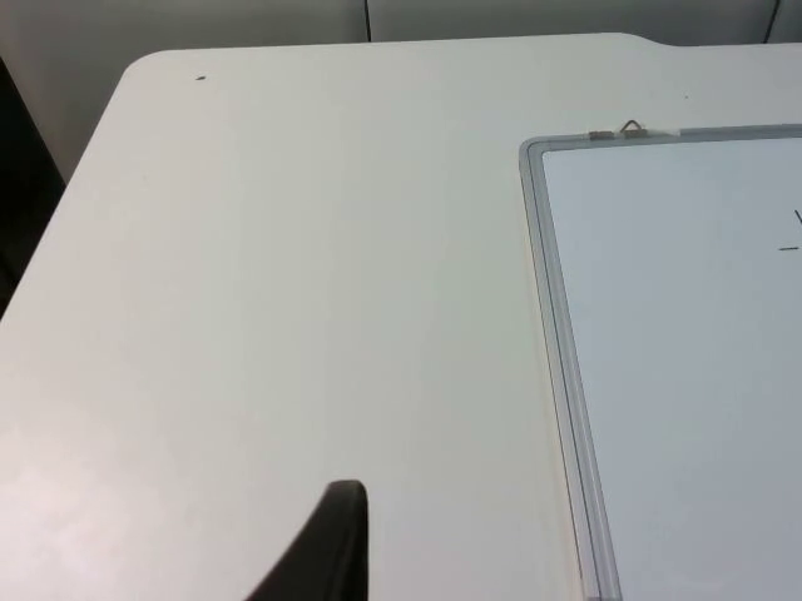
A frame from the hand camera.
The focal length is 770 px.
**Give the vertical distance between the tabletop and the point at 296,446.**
~0.000 m

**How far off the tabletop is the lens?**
~0.376 m

